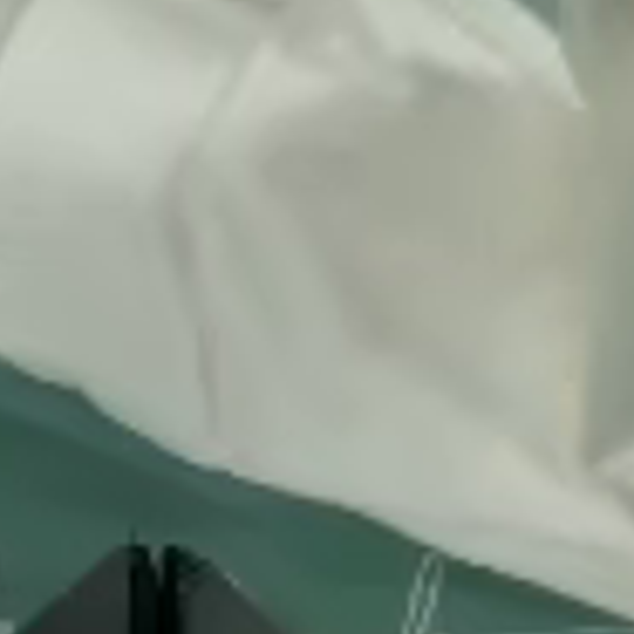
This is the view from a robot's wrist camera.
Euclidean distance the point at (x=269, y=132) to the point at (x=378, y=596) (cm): 13.2
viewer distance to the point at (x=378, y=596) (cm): 45.9
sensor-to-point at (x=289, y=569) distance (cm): 44.7
